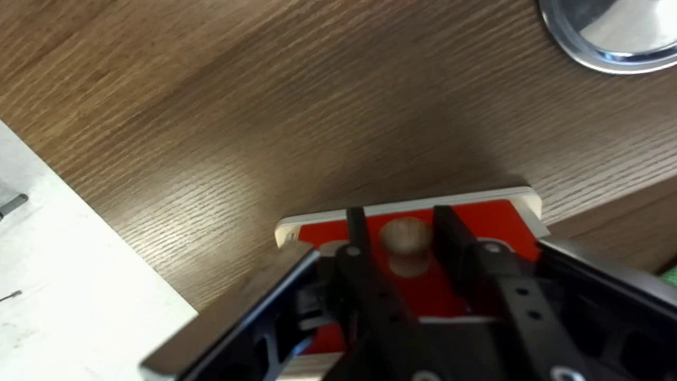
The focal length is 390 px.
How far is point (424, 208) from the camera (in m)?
0.20
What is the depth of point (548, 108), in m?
0.19
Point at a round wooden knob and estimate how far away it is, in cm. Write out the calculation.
Location: (405, 236)
Endpoints: (405, 217), (405, 277)
Apparent span = 277 − 217 = 60 px
Physical span ≈ 2.7 cm
Distance from the camera = focal length × physical span ÷ apparent span = 390 × 2.7 ÷ 60 = 17.6 cm
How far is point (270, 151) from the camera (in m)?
0.21
